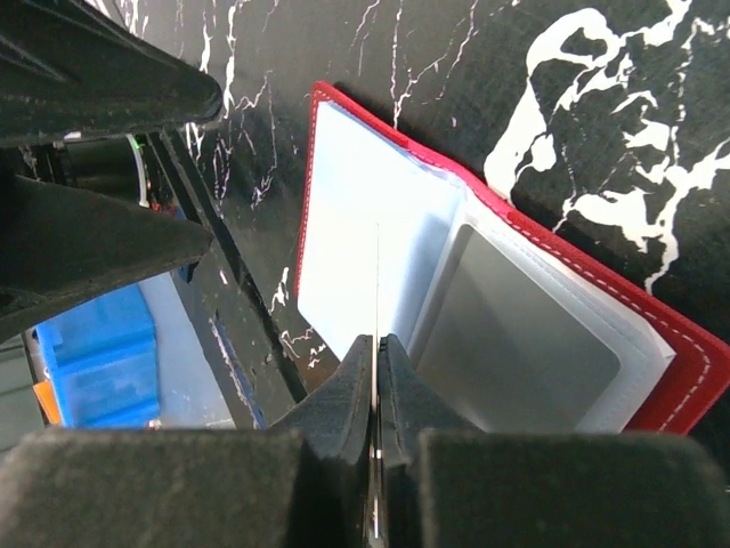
Estimate the camera's range to the spot at (329, 93). 18.3 centimetres.
Estimate the camera's range to the spot at (473, 93). 13.2 centimetres.
Estimate the camera's range to the spot at (318, 279). 21.0 centimetres.
Estimate the camera's range to the spot at (434, 263). 15.2 centimetres.
Estimate the camera's range to the spot at (71, 87). 11.9 centimetres.
Estimate the camera's range to the spot at (10, 187). 18.9 centimetres.
Depth of the spot at (338, 336) from the viewer? 21.0 centimetres.
Measure how far the spot at (329, 93) and the spot at (473, 93) are from each other. 6.9 centimetres.
